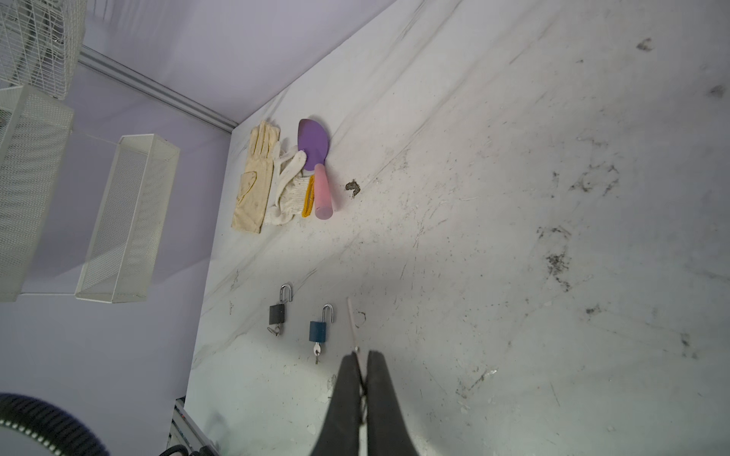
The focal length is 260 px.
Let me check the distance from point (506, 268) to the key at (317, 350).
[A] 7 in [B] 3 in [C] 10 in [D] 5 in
C
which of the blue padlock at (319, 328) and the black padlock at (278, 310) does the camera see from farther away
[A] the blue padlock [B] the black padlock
B
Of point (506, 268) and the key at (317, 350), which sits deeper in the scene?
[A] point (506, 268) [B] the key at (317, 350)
B
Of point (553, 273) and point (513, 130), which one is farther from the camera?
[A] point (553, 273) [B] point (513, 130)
B
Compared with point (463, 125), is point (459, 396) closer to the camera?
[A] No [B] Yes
B
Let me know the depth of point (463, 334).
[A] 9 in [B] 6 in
A
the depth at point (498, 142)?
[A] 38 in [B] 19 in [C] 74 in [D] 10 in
D
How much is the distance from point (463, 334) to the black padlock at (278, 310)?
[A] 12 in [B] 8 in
A
